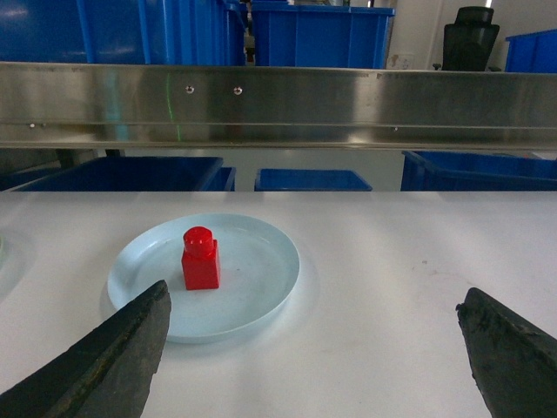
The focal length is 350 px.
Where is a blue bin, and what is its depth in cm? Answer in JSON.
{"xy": [436, 171], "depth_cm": 80.1}
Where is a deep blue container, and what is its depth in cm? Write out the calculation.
Position in the image: (335, 37)
Endpoints: (253, 32), (388, 36)
Size in pixels = √((388 − 253)² + (36 − 32)²) = 135 px
True size ≈ 32.8 cm
Distance from the camera = focal length × true size ÷ size in pixels = 350 × 32.8 ÷ 135 = 85.0 cm
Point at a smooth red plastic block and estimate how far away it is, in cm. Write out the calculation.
Position in the image: (200, 259)
Endpoints: (201, 226), (201, 289)
Size in pixels = 289 − 226 = 63 px
True size ≈ 6.2 cm
Distance from the camera = focal length × true size ÷ size in pixels = 350 × 6.2 ÷ 63 = 34.4 cm
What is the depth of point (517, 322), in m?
0.08
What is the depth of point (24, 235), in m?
0.41
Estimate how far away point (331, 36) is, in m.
0.89
